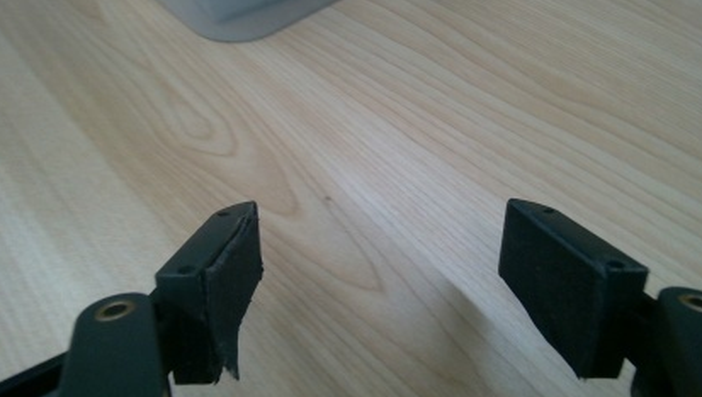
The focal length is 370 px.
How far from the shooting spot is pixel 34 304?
0.11 m

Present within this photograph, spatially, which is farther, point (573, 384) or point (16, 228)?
point (16, 228)

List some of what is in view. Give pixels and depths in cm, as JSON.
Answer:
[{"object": "box", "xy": [238, 14], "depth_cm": 18.9}]

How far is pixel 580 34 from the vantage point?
0.617ft

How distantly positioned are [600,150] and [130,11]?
0.23m

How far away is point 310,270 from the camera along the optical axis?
121 mm

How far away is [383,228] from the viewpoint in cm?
12.9

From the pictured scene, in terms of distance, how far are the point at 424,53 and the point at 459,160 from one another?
0.07 meters

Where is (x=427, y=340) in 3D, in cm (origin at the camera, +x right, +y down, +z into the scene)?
(2.3, 4.3, 11.1)

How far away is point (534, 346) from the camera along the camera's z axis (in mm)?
110

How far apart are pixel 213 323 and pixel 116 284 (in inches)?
2.97

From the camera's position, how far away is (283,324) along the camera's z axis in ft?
0.37

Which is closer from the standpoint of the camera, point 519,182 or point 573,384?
point 573,384

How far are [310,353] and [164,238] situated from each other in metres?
0.06

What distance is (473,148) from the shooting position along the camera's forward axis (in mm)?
148

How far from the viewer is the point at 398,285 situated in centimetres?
11.9

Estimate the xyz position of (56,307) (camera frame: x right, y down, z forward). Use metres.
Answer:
(-0.091, 0.034, 0.114)

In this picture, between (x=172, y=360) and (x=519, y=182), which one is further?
(x=519, y=182)
